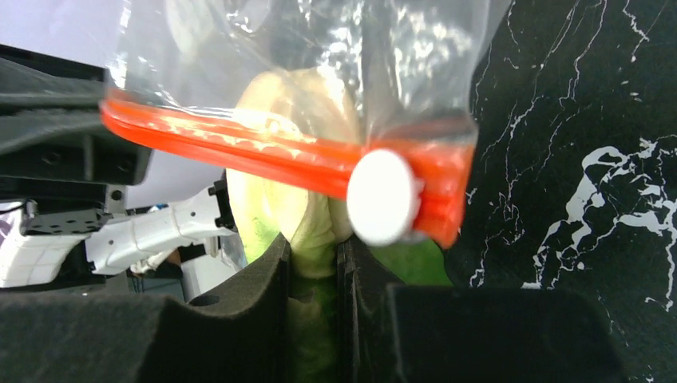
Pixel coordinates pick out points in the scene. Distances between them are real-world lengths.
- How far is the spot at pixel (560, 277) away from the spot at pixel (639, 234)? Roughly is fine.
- 0.06 metres.
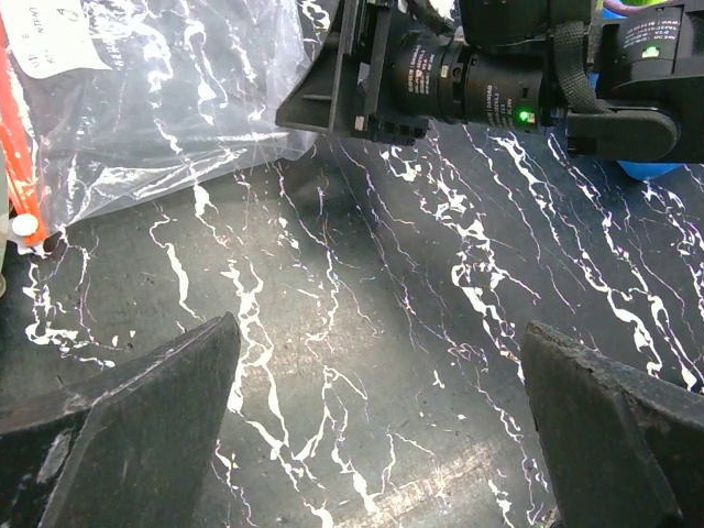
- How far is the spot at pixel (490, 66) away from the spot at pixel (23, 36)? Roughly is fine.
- 0.36 metres.
